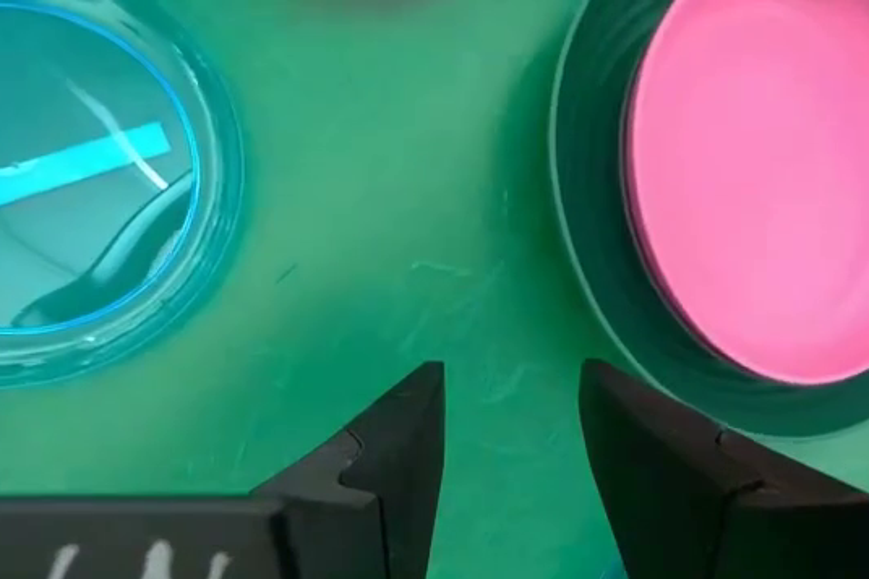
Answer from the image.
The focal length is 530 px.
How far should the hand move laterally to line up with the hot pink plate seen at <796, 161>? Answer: 16.2 cm right.
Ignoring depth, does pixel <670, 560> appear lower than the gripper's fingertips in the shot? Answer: Yes.
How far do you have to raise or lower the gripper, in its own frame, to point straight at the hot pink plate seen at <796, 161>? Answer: 3.0 cm up.
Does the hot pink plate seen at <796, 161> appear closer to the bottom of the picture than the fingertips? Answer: No.
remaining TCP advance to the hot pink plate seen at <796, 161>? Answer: Around 17.9 cm.
